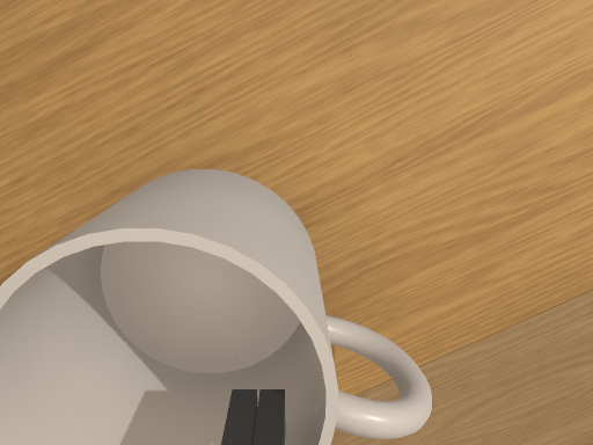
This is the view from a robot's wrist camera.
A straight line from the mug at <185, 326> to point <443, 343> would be 11 centimeters long.
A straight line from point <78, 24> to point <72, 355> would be 11 centimeters long.
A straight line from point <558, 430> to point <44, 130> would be 143 centimeters long.
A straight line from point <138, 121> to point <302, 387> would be 11 centimeters long.
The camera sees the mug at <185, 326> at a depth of 20 centimeters.
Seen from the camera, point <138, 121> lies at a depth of 18 centimeters.
